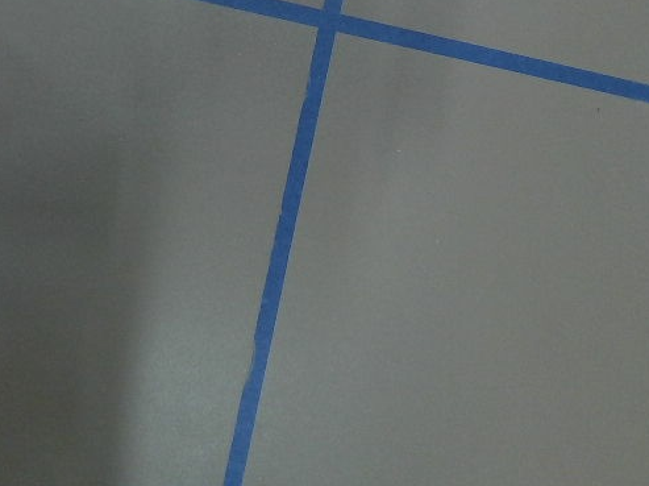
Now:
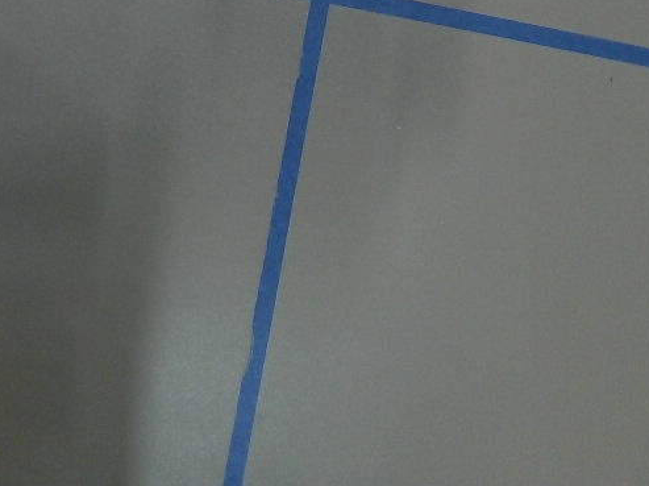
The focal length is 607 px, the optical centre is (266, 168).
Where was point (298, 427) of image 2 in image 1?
[295, 437]
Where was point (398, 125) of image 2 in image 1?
[397, 149]
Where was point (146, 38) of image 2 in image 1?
[161, 60]
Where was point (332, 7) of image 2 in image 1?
[338, 35]
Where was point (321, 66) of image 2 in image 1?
[326, 90]
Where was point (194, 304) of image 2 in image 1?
[198, 316]
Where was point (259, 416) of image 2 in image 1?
[259, 426]
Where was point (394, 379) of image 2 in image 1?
[389, 393]
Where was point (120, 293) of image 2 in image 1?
[128, 302]
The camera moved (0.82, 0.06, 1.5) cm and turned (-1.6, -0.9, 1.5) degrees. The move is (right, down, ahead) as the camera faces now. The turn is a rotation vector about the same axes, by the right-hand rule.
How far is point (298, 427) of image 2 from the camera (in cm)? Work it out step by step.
Match in image 1: (295, 437)
Lens distortion: small
Without the rotation = (295, 437) rotated by (1.6, 0.9, -1.5) degrees = (311, 416)
Parallax in x = 311 - 298 = 13 px
Pixels from centre = 311 - 266 = 45 px
Depth = (focal length × move right - pixels from centre × move ahead) / parallax = (607 × 0.82 - 45 × 1.5) / 13 = (497.74 - 67.5) / 13 = 430.24 / 13 = 33.1 cm
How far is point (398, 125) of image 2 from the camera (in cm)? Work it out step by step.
Match in image 1: (397, 149)
Lens distortion: small
Without the rotation = (397, 149) rotated by (1.6, 0.9, -1.5) degrees = (406, 128)
Parallax in x = 406 - 398 = 8 px, too small to triangulate
Depth ≈ 32.7 cm
